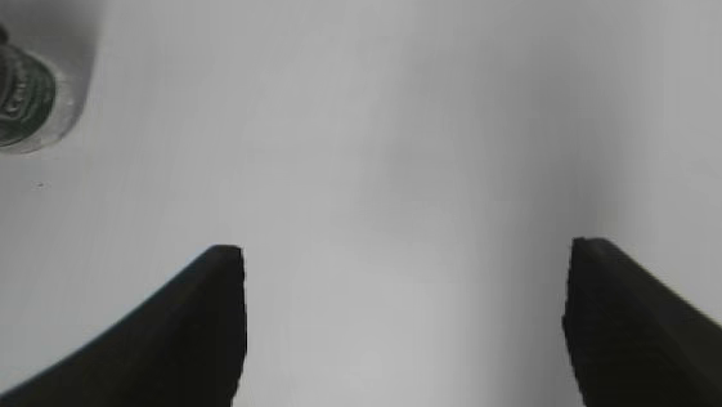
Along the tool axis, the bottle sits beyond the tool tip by 202 mm.
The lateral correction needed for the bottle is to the left.
